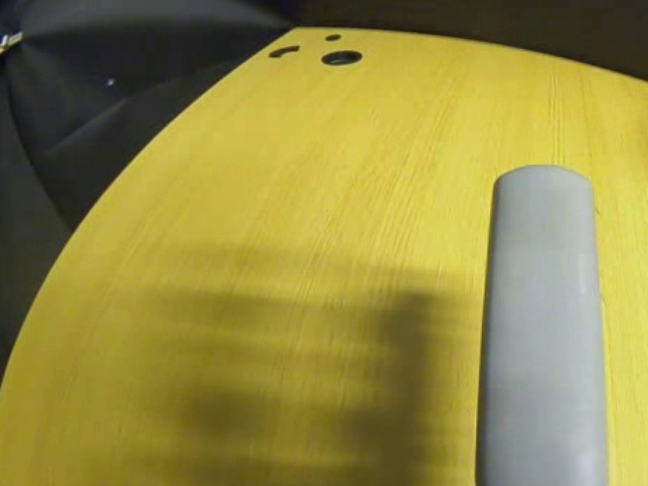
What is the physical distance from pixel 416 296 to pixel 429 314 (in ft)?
0.058

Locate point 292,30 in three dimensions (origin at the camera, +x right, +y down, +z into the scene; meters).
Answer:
(-0.101, -0.403, 0.697)

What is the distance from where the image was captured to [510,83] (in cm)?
50.0

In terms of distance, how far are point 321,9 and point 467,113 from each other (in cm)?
37.4

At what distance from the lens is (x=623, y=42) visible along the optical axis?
0.479m

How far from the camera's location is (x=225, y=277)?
0.330 meters

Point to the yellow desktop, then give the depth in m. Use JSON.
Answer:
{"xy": [282, 296], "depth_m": 0.308}

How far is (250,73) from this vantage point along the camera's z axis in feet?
1.904

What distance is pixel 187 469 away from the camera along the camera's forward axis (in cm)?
23.5

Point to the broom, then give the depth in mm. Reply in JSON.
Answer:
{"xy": [539, 366], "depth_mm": 102}

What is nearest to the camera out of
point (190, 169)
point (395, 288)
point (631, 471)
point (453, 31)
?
point (631, 471)

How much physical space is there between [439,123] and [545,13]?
288 millimetres

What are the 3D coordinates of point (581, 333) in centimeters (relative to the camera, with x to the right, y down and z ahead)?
(6.8, 2.7, 10.3)

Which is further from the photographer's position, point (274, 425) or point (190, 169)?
point (190, 169)

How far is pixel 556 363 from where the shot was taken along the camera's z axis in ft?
0.328

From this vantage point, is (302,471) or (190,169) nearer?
(302,471)

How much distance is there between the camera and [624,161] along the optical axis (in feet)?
1.236

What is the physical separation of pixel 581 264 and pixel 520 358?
0.039m

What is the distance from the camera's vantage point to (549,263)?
11.9 cm
